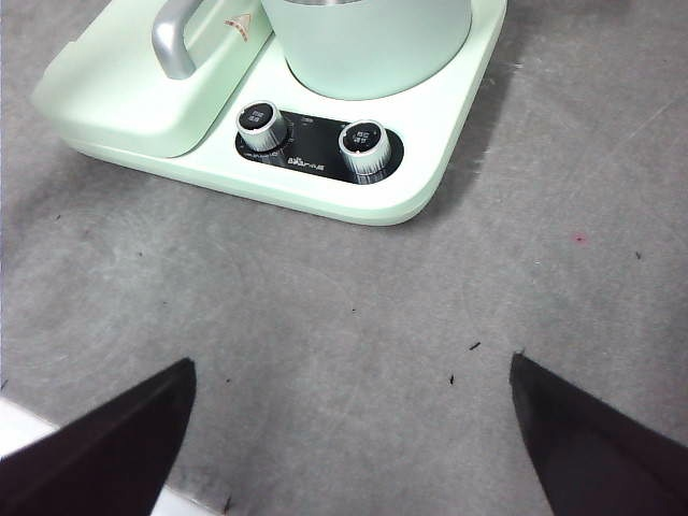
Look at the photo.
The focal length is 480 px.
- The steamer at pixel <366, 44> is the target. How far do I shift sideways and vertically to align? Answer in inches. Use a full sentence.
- The planar move that aligns the end effector with the steamer at pixel <366, 44> is 0.3 inches to the right and 3.4 inches up.
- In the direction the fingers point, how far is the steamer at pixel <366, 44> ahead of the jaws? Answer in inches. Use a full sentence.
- In the gripper's forward direction, the gap from the tips to the steamer at pixel <366, 44> measures 9.9 inches.
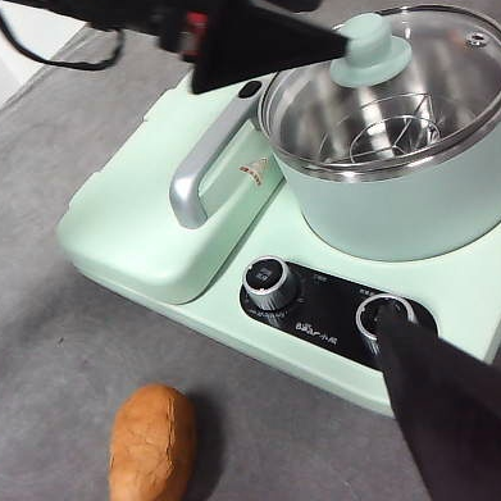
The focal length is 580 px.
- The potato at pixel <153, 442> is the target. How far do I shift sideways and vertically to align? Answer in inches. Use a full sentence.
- The planar move that aligns the end effector with the potato at pixel <153, 442> is 0.6 inches to the left and 8.7 inches down.
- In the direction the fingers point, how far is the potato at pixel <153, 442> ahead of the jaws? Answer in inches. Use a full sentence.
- In the gripper's forward direction, the gap from the tips to the potato at pixel <153, 442> measures 7.6 inches.
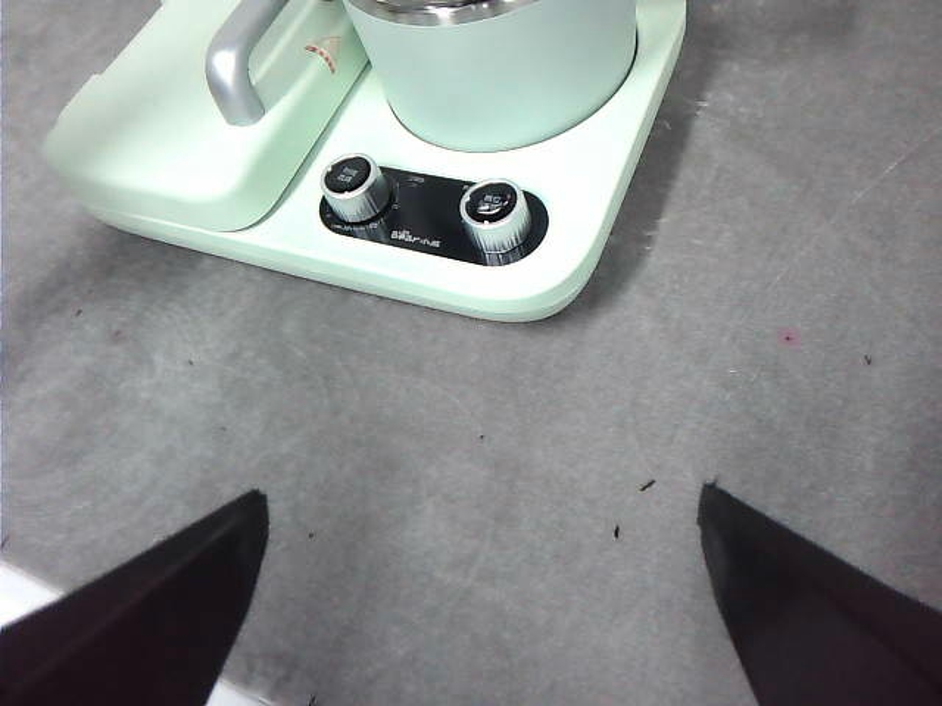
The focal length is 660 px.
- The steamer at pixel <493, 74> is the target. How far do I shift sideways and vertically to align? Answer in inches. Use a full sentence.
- The planar move that aligns the end effector with the steamer at pixel <493, 74> is 0.2 inches to the right and 3.2 inches up.
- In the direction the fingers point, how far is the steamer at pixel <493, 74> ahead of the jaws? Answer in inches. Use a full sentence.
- In the gripper's forward direction, the gap from the tips to the steamer at pixel <493, 74> measures 9.9 inches.
